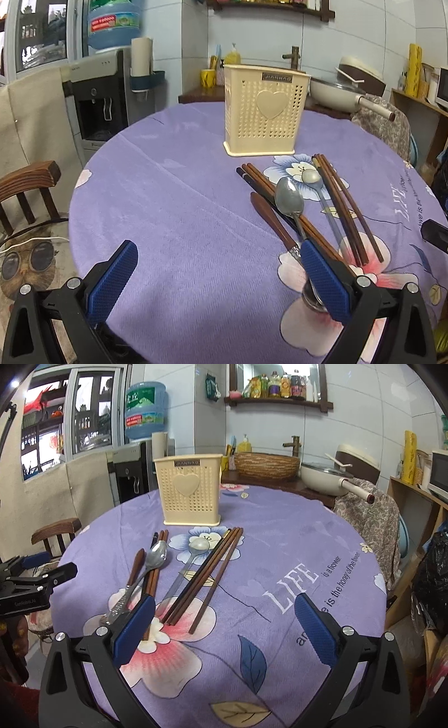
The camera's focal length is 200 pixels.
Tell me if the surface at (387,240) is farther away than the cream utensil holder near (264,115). no
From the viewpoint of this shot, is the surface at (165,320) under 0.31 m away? yes
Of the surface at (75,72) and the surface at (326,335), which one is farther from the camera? The surface at (75,72) is farther.
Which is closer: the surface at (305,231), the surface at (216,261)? The surface at (216,261) sits closer.
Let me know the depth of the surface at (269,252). It's 0.189 m away.
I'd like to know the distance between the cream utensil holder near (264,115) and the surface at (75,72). ~0.885 m
